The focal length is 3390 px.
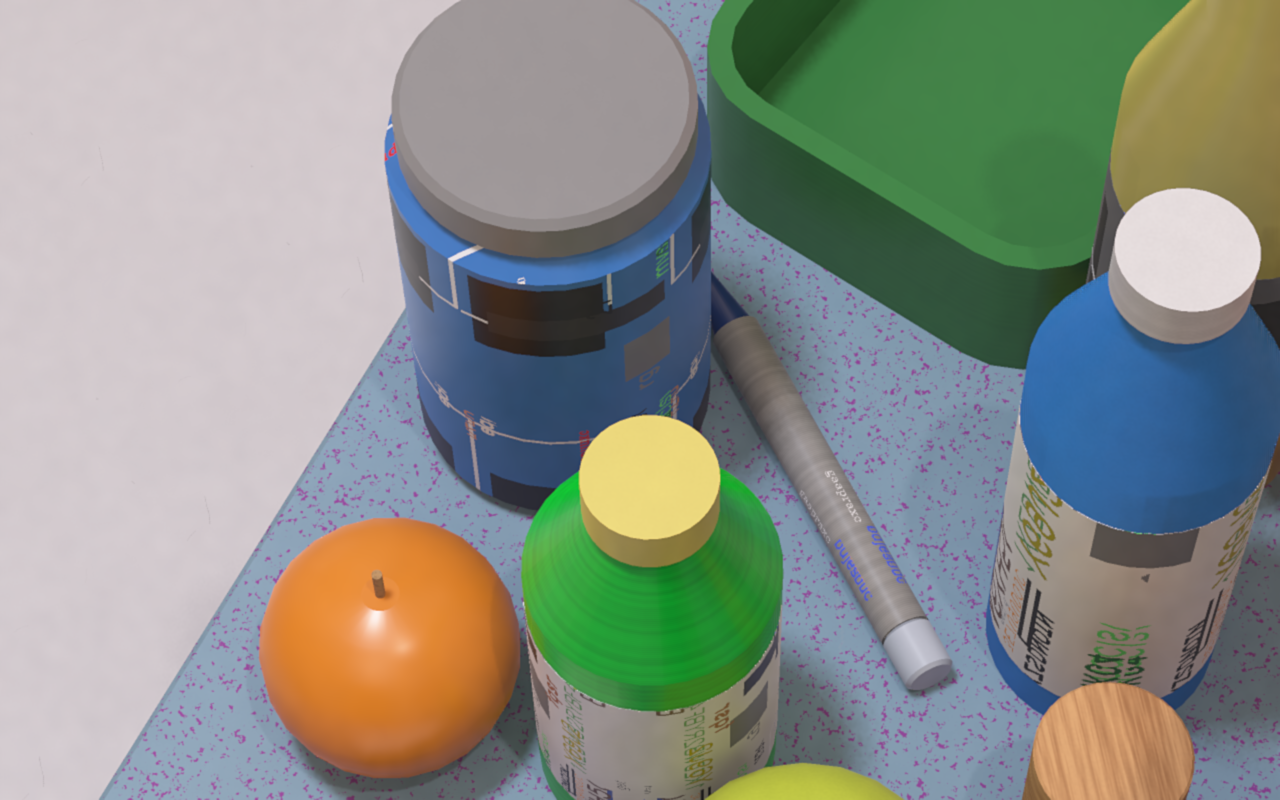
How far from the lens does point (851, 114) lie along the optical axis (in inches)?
36.63

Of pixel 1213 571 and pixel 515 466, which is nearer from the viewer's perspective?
pixel 1213 571

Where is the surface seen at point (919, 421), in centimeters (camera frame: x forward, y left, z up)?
(88.6, -7.3, -0.6)

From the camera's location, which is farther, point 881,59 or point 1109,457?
point 881,59

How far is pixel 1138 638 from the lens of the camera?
31.29 inches

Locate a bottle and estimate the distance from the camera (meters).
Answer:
(1137, 461), 0.729 meters

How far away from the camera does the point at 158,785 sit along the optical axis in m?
0.839

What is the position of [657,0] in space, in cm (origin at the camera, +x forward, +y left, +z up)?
(95.4, -0.5, 11.2)

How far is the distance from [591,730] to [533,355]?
9.0 cm

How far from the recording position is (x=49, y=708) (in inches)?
61.90

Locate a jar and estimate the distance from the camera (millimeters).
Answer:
(550, 232), 758 millimeters

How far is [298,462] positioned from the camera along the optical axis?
64.33 inches

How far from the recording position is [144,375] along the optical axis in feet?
5.444

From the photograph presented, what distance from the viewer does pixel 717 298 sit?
2.930 ft

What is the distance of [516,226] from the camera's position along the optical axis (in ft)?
2.484

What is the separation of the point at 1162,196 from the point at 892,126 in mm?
228

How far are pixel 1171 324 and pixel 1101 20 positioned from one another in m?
0.263

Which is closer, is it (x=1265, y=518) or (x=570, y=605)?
(x=570, y=605)

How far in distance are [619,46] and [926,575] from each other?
0.170 meters
